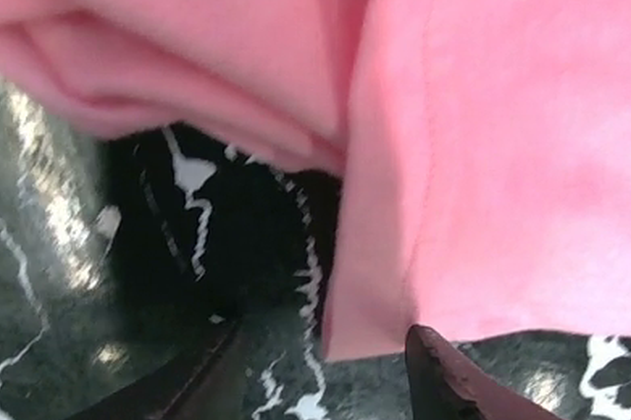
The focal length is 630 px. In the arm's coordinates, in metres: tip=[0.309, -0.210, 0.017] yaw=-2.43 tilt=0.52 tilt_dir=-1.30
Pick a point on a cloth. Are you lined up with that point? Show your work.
Cloth: pixel (564, 78)
Where the gripper would land: (321, 340)
Offset right in the picture ≈ 0.054 m
Offset up in the picture ≈ 0.061 m
Picture right, in the arm's axes = (cos(yaw), sin(yaw)) = (cos(-2.43), sin(-2.43)) = (-0.757, -0.653)
Picture up, in the arm's axes = (-sin(yaw), cos(yaw)) = (0.653, -0.757)
Move = offset right × picture right + offset up × picture up = 0.054 × (-0.757, -0.653) + 0.061 × (0.653, -0.757) = (-0.001, -0.081) m
Goal = tip + move = (0.309, -0.210) + (-0.001, -0.081) = (0.308, -0.291) m
Distance to move = √((-0.001)² + (-0.081)²) = 0.081 m
Lined up (within 0.02 m)? 0.081 ≥ 0.02, so no
